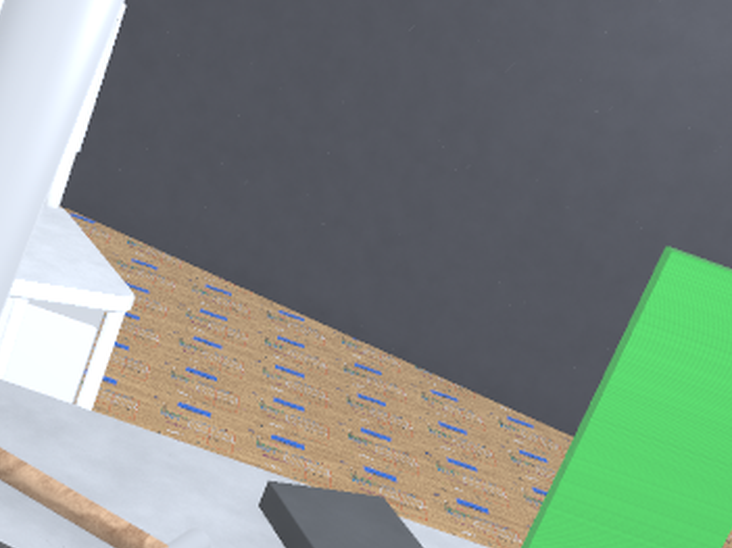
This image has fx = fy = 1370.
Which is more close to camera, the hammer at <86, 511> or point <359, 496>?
hammer at <86, 511>
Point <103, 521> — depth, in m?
1.15
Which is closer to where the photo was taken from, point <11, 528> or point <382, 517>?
point <11, 528>
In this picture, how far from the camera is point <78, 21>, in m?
0.86
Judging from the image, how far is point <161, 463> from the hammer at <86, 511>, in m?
0.19
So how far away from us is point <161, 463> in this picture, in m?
1.34
